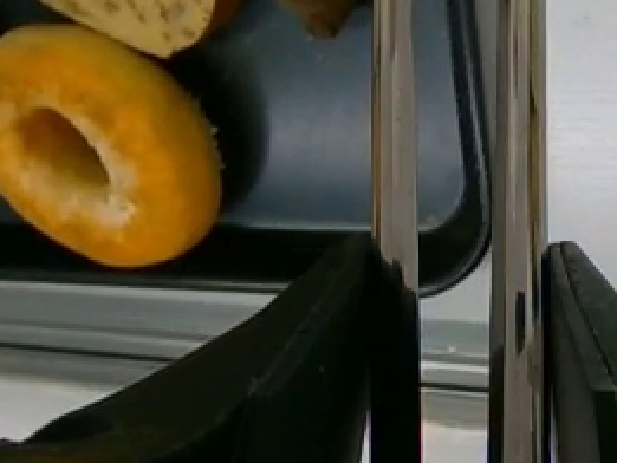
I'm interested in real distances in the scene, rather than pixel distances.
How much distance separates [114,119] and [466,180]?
122mm

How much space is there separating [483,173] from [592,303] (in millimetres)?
206

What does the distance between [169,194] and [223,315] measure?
0.082m

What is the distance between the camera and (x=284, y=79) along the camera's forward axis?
0.340m

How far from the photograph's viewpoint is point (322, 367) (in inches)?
4.53

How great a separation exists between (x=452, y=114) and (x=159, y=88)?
10.1 centimetres

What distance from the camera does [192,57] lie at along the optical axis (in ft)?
1.150

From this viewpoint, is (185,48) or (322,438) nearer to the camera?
(322,438)

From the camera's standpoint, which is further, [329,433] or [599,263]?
[599,263]

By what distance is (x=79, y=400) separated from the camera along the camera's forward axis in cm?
45.4

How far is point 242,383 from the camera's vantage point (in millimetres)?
91

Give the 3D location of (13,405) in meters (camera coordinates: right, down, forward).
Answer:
(-0.134, 0.079, 0.475)

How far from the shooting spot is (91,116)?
332 mm

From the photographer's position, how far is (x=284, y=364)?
9.8 centimetres

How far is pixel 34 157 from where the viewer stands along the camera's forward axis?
0.361 meters

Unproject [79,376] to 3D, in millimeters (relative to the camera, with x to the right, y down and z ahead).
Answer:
(-100, 64, 454)

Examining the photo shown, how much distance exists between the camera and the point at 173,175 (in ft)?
1.100

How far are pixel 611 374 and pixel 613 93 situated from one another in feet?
0.732

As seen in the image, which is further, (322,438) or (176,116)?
(176,116)

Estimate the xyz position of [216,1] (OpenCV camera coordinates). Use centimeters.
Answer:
(-3.0, -7.6, 31.1)

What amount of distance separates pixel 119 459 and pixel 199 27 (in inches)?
10.40
